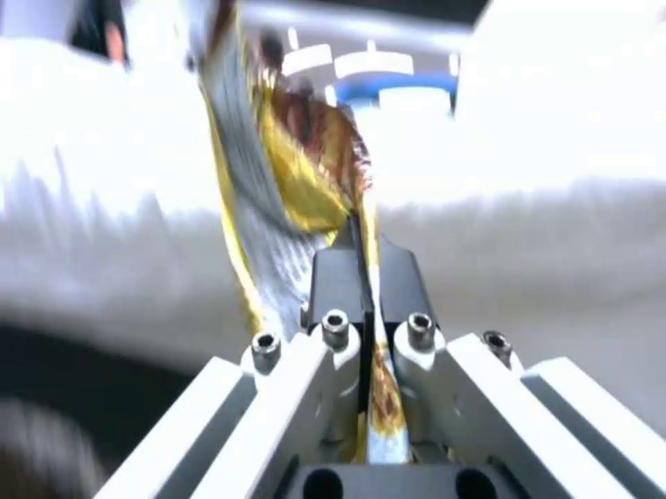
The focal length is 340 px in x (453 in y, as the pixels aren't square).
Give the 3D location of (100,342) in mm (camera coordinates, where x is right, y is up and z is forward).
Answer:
(-239, -71, 340)

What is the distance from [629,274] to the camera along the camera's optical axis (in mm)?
280

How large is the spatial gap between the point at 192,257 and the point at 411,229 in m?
0.19

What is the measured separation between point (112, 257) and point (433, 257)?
29.6 centimetres

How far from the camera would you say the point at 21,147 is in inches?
13.46

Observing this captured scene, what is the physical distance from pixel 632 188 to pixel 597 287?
6.7 cm

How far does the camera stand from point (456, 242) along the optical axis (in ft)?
0.90

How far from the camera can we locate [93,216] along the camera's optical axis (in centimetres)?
32.3

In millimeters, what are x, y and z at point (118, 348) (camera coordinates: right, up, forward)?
(-223, -77, 343)

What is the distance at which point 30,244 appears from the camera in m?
0.33

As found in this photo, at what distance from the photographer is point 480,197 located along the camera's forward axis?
277mm

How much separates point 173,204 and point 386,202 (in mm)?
197

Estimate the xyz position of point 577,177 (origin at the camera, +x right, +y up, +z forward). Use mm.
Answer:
(203, 45, 281)

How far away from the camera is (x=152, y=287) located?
0.32 meters

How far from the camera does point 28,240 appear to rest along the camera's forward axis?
12.93 inches

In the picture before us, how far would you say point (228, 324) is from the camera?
1.020ft

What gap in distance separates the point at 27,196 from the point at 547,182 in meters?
0.49

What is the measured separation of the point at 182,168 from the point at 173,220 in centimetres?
4.3
